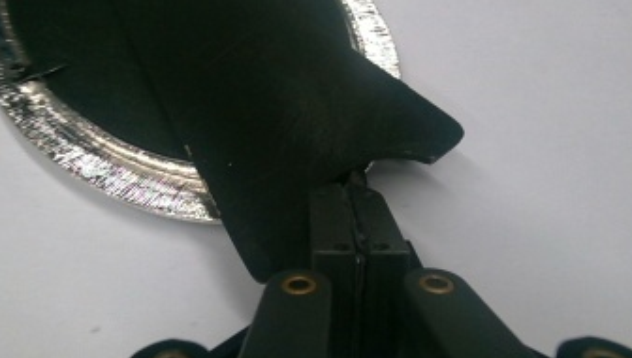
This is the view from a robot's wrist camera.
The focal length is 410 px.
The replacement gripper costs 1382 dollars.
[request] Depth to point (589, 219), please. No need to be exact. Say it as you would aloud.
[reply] five inches
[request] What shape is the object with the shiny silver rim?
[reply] Round
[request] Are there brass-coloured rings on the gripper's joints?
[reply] Yes, there are.
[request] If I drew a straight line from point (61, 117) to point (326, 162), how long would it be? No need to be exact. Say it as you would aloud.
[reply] three inches
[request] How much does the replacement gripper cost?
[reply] 1382 dollars
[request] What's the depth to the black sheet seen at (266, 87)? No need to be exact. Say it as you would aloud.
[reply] five inches
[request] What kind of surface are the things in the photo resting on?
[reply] They are on a plain, pale whitish surface.
